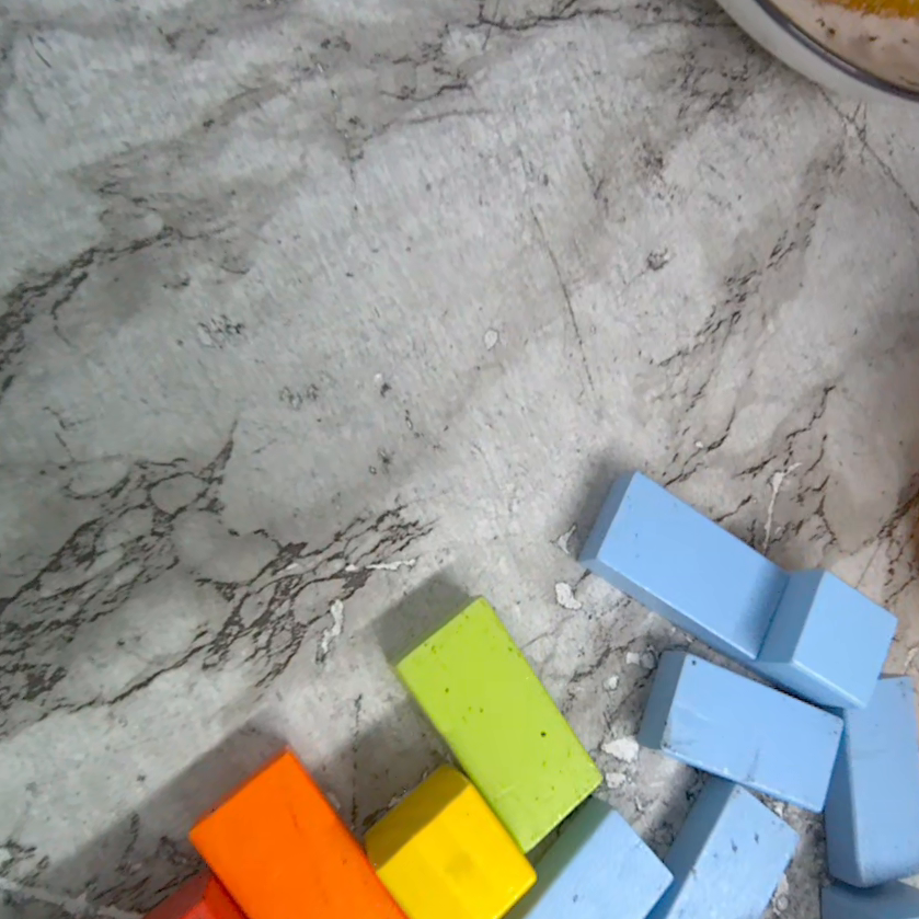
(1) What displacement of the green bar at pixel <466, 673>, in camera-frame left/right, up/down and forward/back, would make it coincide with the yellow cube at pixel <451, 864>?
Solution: Left 0.003 metres / down 0.040 metres / back 0.018 metres
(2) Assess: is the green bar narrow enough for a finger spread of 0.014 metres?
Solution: No
